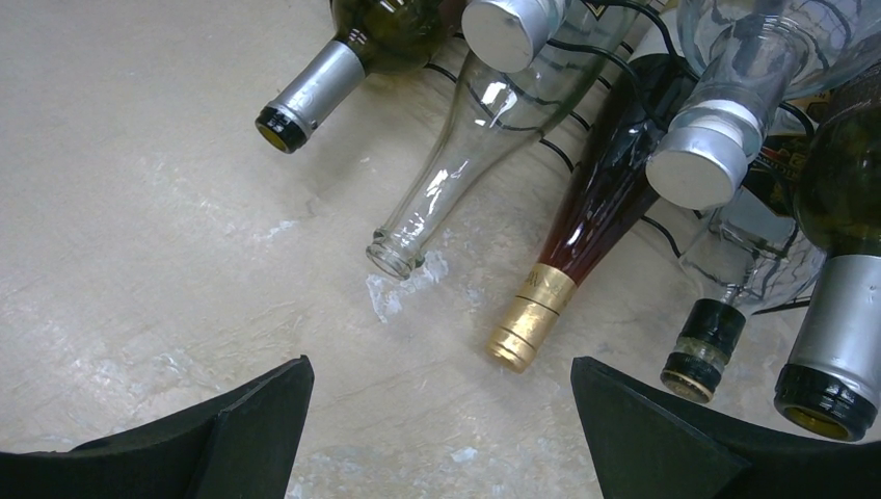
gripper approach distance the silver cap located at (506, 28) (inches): 4
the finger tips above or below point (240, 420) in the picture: above
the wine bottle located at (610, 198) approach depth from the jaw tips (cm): 14
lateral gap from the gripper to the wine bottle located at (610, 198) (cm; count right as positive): 10
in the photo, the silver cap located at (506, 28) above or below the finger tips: above
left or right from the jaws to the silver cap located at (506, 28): right
